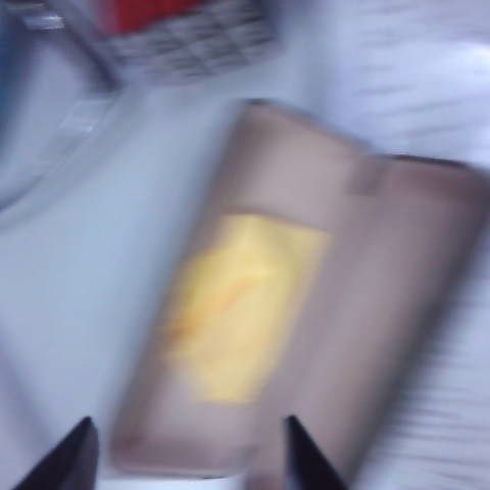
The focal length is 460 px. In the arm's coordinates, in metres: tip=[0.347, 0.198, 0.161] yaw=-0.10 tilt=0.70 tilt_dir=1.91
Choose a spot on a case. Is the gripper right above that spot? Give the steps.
Case: pixel (310, 296)
Going straight down, the gripper lands at: (310, 346)
Gap right in the picture ≈ 0.000 m
Gap up in the picture ≈ 0.022 m
Picture right, in the arm's axes = (cos(yaw), sin(yaw)) = (cos(-0.10), sin(-0.10)) = (0.995, -0.100)
Picture up, in the arm's axes = (-sin(yaw), cos(yaw)) = (0.100, 0.995)
Move = gap right · picture right + gap up · picture up = 0.000 · (0.995, -0.100) + 0.022 · (0.100, 0.995) = (0.002, 0.022) m
Goal = tip + move = (0.347, 0.198) + (0.002, 0.022) = (0.349, 0.220) m
Distance to move = √(0.002² + 0.022²) = 0.022 m
Lined up (within 0.02 m)? 0.022 ≥ 0.02, so no
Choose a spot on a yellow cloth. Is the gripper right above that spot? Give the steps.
Yellow cloth: pixel (239, 307)
Going straight down, the gripper lands at: (310, 346)
Gap right in the picture ≈ -0.031 m
Gap up in the picture ≈ 0.016 m
Picture right, in the arm's axes = (cos(yaw), sin(yaw)) = (cos(-0.10), sin(-0.10)) = (0.995, -0.100)
Picture up, in the arm's axes = (-sin(yaw), cos(yaw)) = (0.100, 0.995)
Move = gap right · picture right + gap up · picture up = -0.031 · (0.995, -0.100) + 0.016 · (0.100, 0.995) = (-0.029, 0.019) m
Goal = tip + move = (0.347, 0.198) + (-0.029, 0.019) = (0.318, 0.217) m
Distance to move = √((-0.029)² + 0.019²) = 0.035 m
Lined up (within 0.02 m)? 0.035 ≥ 0.02, so no
